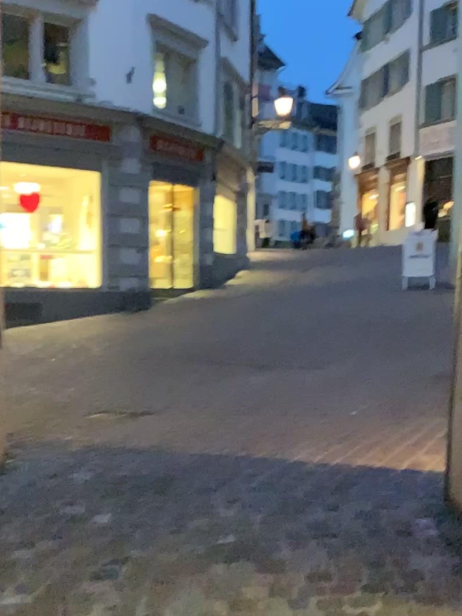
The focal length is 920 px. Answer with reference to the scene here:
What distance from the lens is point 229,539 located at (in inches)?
138

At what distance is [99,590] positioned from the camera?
3.04 metres

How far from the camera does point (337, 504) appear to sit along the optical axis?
392cm

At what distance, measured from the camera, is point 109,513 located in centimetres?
388

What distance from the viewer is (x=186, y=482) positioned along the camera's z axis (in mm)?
4298

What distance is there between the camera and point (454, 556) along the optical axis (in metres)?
3.22

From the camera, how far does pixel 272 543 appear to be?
343 centimetres

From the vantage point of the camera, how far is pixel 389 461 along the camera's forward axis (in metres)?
4.45
